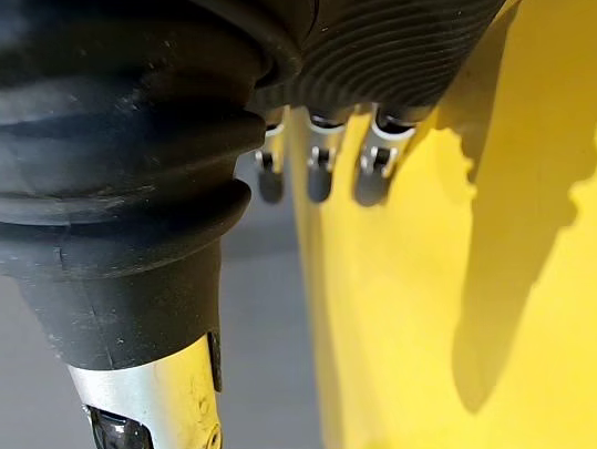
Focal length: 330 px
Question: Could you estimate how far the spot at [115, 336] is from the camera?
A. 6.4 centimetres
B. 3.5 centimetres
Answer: A

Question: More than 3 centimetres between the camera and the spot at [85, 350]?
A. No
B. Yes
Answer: B

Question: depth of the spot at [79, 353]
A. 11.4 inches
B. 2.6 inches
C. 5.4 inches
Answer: B

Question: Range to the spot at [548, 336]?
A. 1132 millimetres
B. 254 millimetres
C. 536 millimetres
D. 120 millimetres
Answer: D

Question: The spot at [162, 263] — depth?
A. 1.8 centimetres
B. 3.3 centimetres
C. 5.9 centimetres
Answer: C

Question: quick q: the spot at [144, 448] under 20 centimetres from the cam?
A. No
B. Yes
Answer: B

